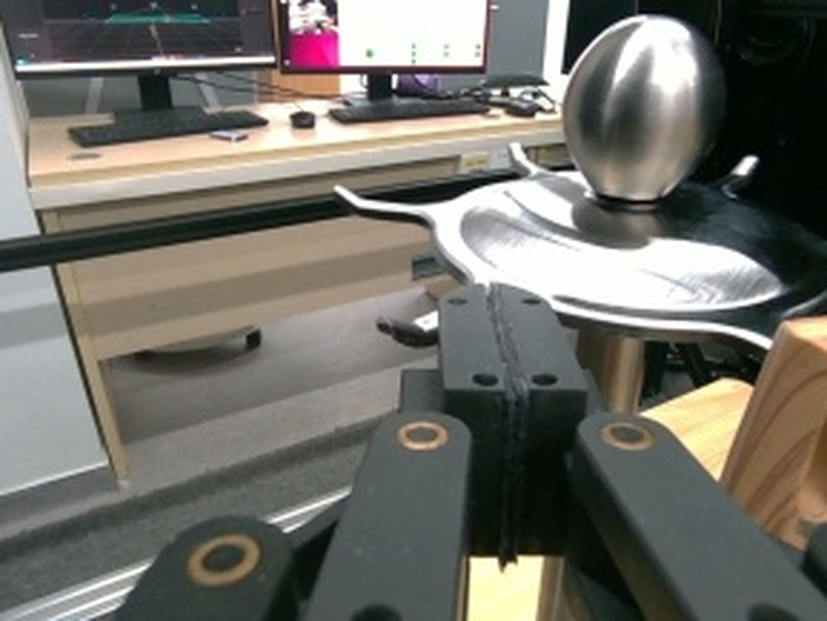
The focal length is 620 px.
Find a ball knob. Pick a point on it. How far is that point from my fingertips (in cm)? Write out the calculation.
Where the fingertips would meet: pixel (480, 336), depth ≈ 11.2 cm
Ball knob: pixel (645, 101), depth ≈ 12.3 cm
Forward = object depth - fingertip depth = 12.3 - 11.2 = 1.1 cm
Right of the fingertips ≈ 3.4 cm
Down from the fingertips ≈ -4.6 cm
Total distance = sqrt(forward^2 + right^2 + down^2) = sqrt(1.1^2 + 3.4^2 + (-4.6)^2) = 5.8 cm
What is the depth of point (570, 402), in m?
0.079
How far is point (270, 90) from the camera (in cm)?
188.1
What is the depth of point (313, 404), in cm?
169.9
